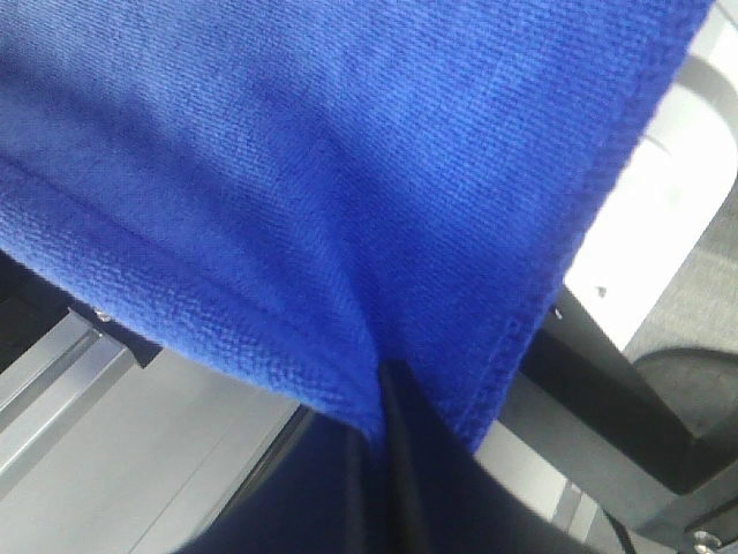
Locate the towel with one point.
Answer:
(290, 151)

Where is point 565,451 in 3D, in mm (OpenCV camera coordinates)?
(87, 87, 259)

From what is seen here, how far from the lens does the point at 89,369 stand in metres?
0.284

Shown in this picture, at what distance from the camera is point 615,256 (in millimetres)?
408

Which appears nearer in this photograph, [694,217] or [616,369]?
[616,369]

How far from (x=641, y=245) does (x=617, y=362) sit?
0.543 feet

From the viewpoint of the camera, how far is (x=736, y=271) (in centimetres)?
105.2

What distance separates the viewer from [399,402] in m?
0.098

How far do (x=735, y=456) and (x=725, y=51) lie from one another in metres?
0.242

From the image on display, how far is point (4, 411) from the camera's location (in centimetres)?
26.8

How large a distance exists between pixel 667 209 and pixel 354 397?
1.094 feet

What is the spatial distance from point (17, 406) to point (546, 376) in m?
0.242

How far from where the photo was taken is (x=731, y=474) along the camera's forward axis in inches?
7.00

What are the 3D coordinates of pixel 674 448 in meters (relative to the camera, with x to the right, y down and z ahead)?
(0.116, 0.073, 0.221)

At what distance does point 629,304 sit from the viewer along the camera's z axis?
1.420 ft

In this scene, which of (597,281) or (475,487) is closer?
(475,487)

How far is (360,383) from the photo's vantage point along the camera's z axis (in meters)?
0.104

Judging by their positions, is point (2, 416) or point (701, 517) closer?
point (701, 517)
